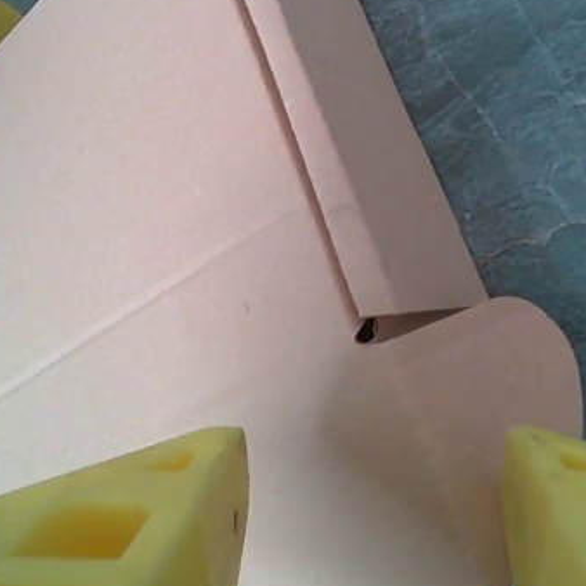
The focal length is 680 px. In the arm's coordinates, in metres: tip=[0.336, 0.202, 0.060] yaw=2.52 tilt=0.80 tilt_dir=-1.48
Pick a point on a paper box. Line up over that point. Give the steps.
Paper box: pixel (141, 240)
Where the gripper would land: (397, 451)
Offset right in the image ≈ -0.054 m
Offset up in the image ≈ 0.033 m
Image right, in the arm's axes = (cos(yaw), sin(yaw)) = (cos(2.52), sin(2.52)) = (-0.813, 0.582)
Image up, in the arm's axes = (-sin(yaw), cos(yaw)) = (-0.582, -0.813)
Move = offset right × image right + offset up × image up = -0.054 × (-0.813, 0.582) + 0.033 × (-0.582, -0.813) = (0.025, -0.058) m
Target = tip + move = (0.336, 0.202) + (0.025, -0.058) = (0.361, 0.144) m
Length of the move = √(0.025² + (-0.058)²) = 0.063 m
Lined up before the move (within 0.02 m)? 0.063 ≥ 0.02, so no
